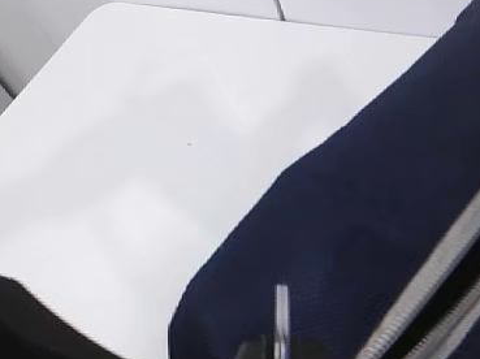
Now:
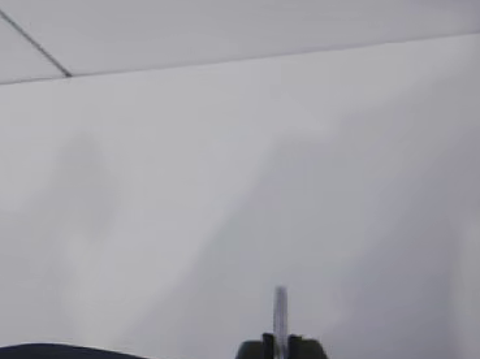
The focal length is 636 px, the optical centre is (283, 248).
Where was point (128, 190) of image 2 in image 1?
[334, 122]
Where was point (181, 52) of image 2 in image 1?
[409, 19]
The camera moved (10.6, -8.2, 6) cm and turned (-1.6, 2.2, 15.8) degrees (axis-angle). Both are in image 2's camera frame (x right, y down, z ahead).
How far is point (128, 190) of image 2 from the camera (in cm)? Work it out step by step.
In image 1: (334, 122)
Lens distortion: small
With the camera's turn undone = (334, 122) rotated by (1.6, -2.2, -15.8) degrees = (271, 98)
Parallax in x = 271 − 128 = 143 px
Pixels from centre = 271 − 283 = -12 px
Depth = (focal length × move right − pixels from centre × move ahead) / parallax = (636 × 10.6 − (-12) × 6) / 143 = (6741.6 − (-72)) / 143 = 6813.6 / 143 = 47.6 cm
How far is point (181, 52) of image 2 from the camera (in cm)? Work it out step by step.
In image 1: (409, 19)
Lens distortion: small
With the camera's turn undone = (409, 19) rotated by (1.6, -2.2, -15.8) degrees = (316, -22)
Parallax in x = 316 − 181 = 135 px
Pixels from centre = 316 − 283 = 33 px
Depth = (focal length × move right − pixels from centre × move ahead) / parallax = (636 × 10.6 − 33 × 6) / 135 = (6741.6 − 198) / 135 = 6543.6 / 135 = 48.5 cm
